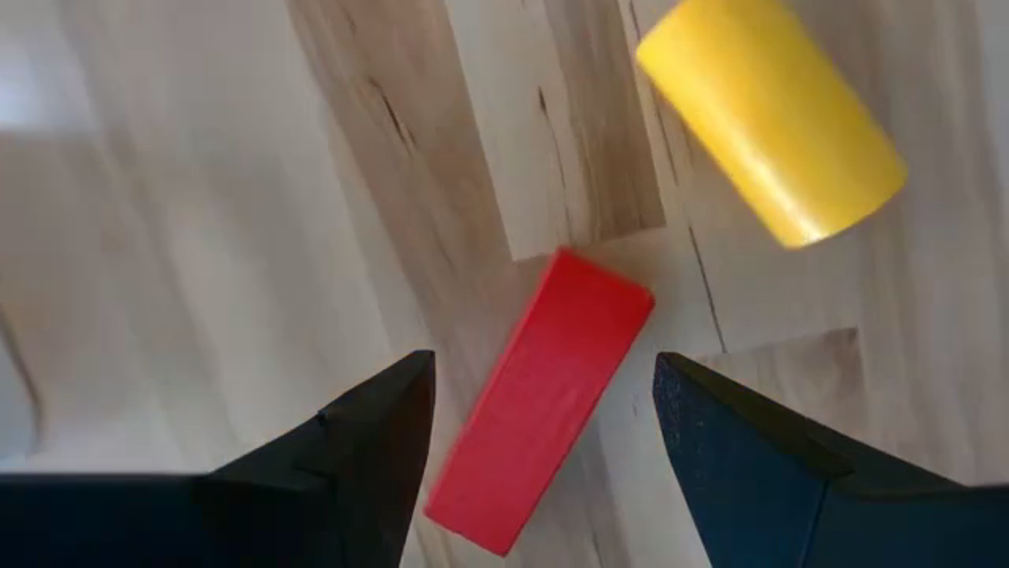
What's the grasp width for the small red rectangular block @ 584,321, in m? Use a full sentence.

The width across the small red rectangular block @ 584,321 works out to 0.030 meters.

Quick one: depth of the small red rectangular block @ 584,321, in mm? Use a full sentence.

The distance between the lens and the small red rectangular block @ 584,321 is 138 millimeters.

